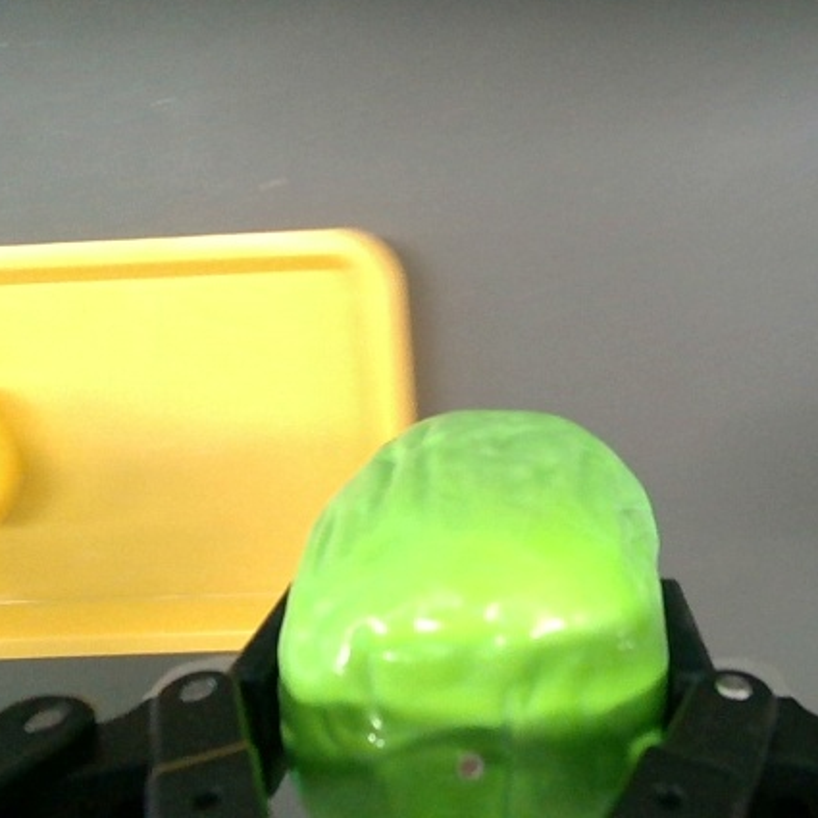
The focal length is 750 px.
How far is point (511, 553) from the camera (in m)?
0.106
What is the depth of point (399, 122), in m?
0.451
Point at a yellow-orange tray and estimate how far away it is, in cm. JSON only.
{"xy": [181, 389], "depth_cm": 47.6}
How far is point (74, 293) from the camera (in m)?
0.467
